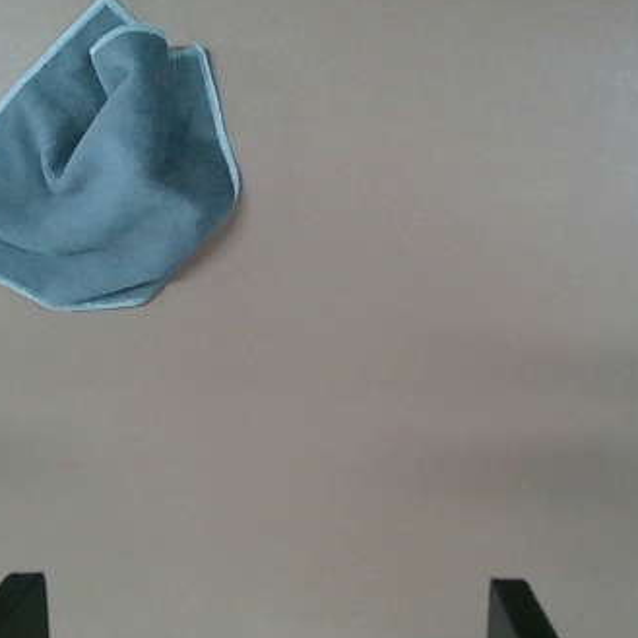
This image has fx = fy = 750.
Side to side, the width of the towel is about 22.9 centimeters.
